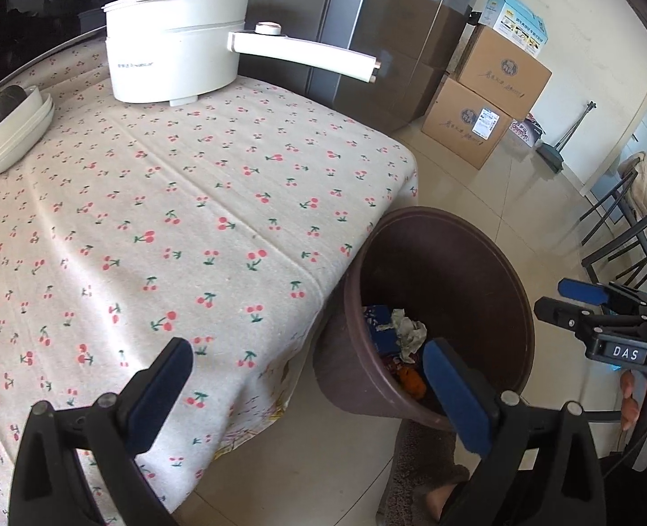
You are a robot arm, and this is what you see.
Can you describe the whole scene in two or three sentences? A table with a patterned cloth holds a white pot with a long handle, and a large brown bin with some rubbish in it stands beside it on a tiled floor. Cardboard boxes are stacked near a wall in the background, along with a long-handled dustpan. Black gripper jaws reach in from the bottom, and part of a person is visible at the lower right.
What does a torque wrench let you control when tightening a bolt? It lets you control how much turning force is applied to the bolt.
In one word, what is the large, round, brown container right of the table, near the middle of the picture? Bin
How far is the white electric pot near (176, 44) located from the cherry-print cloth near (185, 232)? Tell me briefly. Approximately 10.5in.
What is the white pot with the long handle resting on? A cloth-covered table
